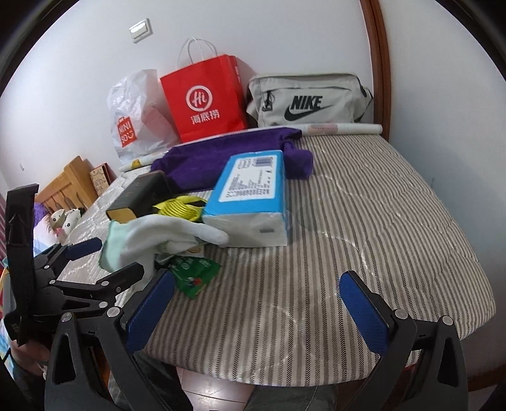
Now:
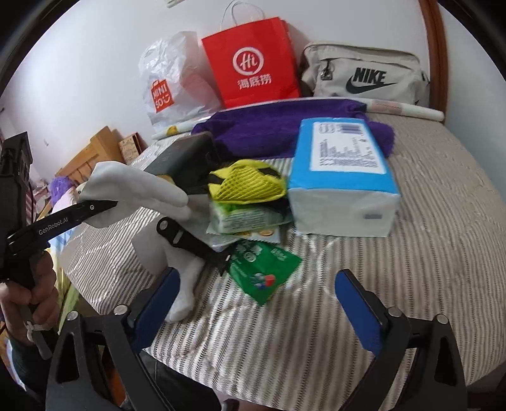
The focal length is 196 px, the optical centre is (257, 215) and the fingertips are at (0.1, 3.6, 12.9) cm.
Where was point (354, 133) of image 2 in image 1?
[265, 166]
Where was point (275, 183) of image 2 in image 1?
[193, 212]
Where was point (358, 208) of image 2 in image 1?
[253, 226]
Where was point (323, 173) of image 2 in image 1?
[227, 203]
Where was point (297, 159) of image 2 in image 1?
[213, 193]
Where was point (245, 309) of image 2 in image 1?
[181, 302]
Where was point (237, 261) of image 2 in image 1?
[176, 269]
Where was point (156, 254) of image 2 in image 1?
[122, 269]
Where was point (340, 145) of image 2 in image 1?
[247, 178]
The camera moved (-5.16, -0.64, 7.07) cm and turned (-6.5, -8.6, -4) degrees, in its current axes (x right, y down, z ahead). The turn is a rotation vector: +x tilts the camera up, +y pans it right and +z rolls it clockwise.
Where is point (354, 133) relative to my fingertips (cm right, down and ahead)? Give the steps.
Match in image 1: (265, 166)
Lens distortion: too large to triangulate
Depth by eye ≈ 18.2 cm
Right of the camera ≈ 10.7 cm
Down from the camera ≈ -9.0 cm
From the fingertips = (right, down, depth) − fingertips = (10.7, -9.0, 18.2) − (0.1, 3.6, 12.9) = (10.6, -12.6, 5.3) cm
Between the fingers? no
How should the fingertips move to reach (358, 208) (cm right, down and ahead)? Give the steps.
Match in image 1: (253, 226)
Lens distortion: too large to triangulate
Depth by eye ≈ 13.8 cm
Right of the camera ≈ 7.9 cm
Down from the camera ≈ -0.5 cm
From the fingertips = (right, down, depth) − fingertips = (7.9, -0.5, 13.8) − (0.1, 3.6, 12.9) = (7.8, -4.1, 0.9) cm
Between the fingers? no
